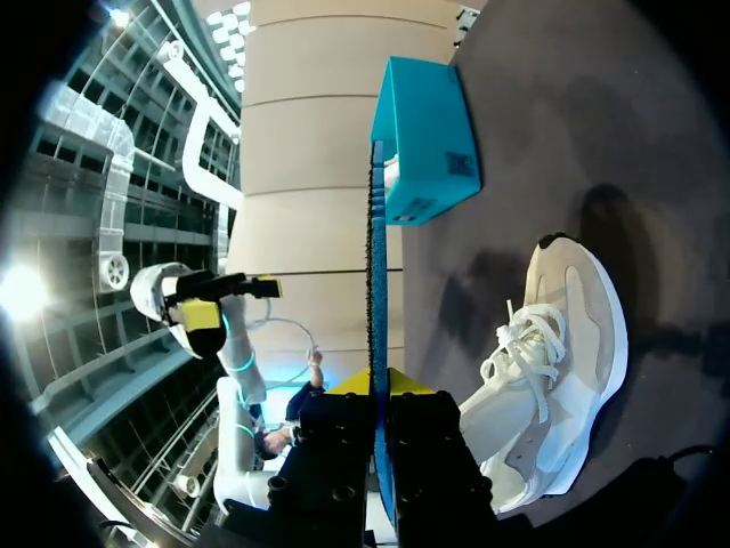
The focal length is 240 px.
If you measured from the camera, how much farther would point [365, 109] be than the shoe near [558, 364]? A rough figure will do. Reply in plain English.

From the camera, point [365, 109] is more distant than the shoe near [558, 364] by 1.4 meters.

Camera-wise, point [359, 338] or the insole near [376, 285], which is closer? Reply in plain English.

Between point [359, 338] and the insole near [376, 285], the one that comes first in depth is the insole near [376, 285].

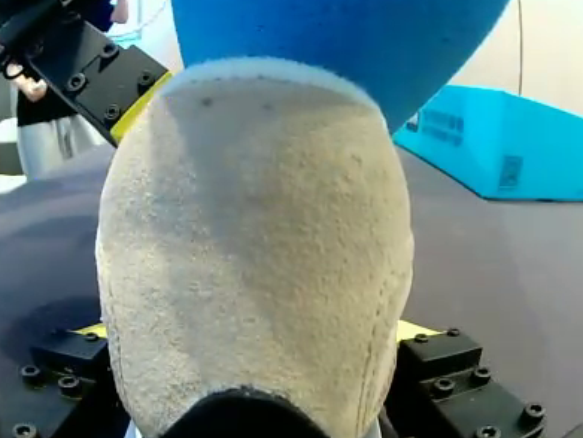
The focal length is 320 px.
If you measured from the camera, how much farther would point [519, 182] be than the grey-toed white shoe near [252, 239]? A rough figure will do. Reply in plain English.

From the camera, point [519, 182] is more distant than the grey-toed white shoe near [252, 239] by 0.3 meters.

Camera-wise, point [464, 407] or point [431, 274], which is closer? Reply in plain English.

Between point [464, 407] and point [431, 274], the one that comes first in depth is point [464, 407].

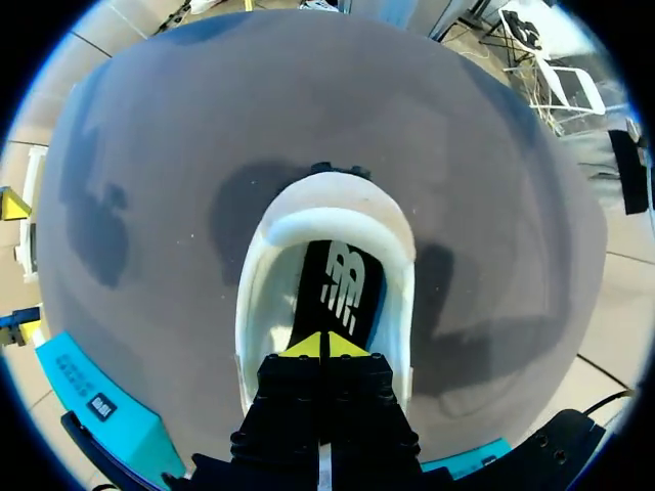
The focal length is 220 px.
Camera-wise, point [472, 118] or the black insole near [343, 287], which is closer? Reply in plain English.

Between point [472, 118] and the black insole near [343, 287], the one that comes first in depth is the black insole near [343, 287].

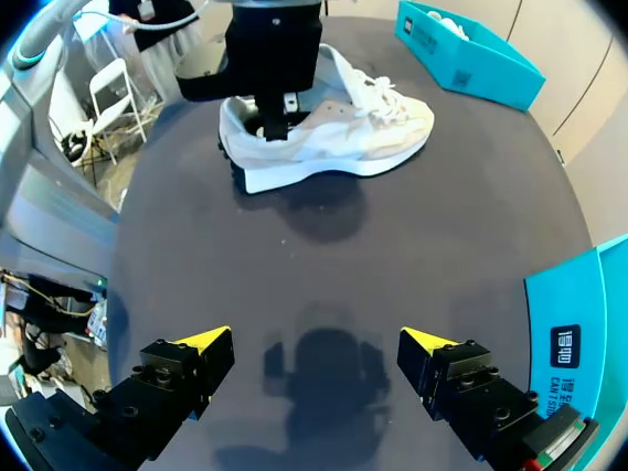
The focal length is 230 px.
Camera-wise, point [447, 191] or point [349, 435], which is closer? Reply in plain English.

Between point [447, 191] and point [349, 435], the one that comes first in depth is point [349, 435].

